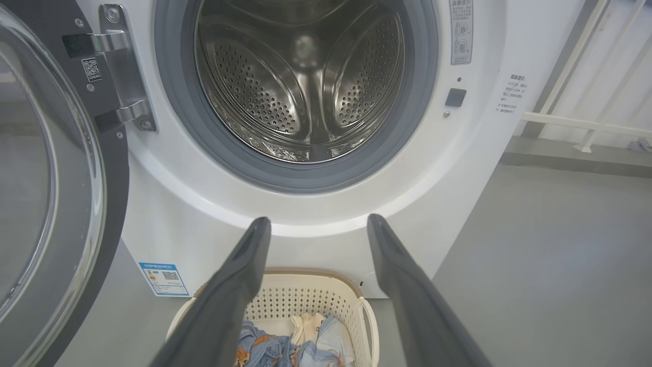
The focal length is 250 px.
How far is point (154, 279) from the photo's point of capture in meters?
0.46

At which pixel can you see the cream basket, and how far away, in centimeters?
(305,298), 47.5 centimeters

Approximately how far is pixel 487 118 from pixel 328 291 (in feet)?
1.24

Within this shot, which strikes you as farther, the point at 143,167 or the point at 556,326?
the point at 556,326

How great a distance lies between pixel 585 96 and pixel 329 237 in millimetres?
1468

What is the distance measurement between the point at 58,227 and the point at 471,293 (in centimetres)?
73.9

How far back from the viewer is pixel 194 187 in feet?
1.19

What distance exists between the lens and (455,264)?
662 mm

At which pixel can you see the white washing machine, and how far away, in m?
(458, 168), 0.353 m

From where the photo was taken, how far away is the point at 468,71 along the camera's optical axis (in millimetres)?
296

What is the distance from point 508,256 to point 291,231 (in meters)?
0.66

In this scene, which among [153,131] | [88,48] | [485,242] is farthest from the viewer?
[485,242]

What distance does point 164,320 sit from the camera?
18.70 inches

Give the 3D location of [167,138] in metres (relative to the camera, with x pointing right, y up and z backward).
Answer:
(-0.203, 0.050, -0.317)

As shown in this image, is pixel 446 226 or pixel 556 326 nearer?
pixel 446 226

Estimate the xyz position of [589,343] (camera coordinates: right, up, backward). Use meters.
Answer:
(0.570, -0.360, -0.501)

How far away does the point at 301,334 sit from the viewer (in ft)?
1.40

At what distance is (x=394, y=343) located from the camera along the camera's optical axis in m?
0.48

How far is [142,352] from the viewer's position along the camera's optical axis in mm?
426
